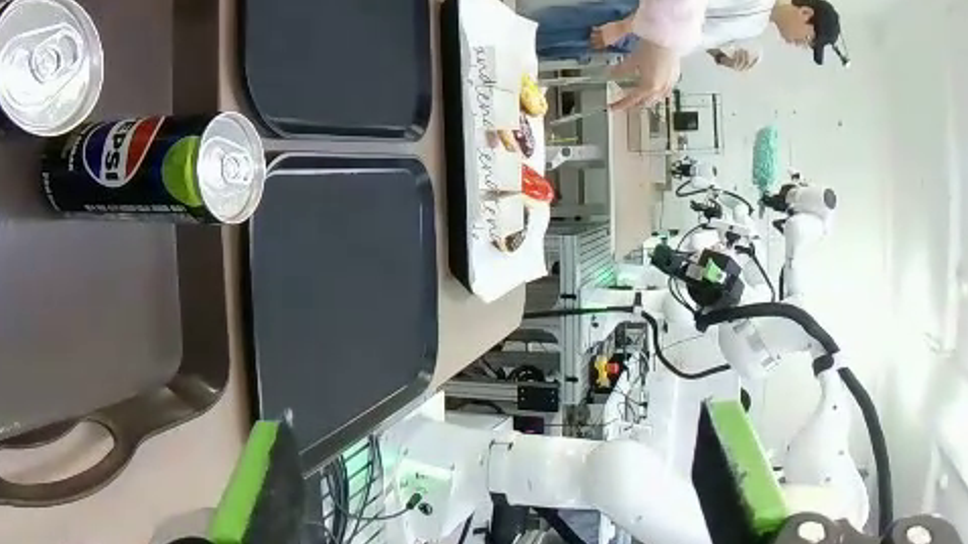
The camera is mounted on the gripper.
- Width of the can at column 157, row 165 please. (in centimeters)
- around 4.4 cm
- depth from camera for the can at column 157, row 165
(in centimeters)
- around 30.7 cm
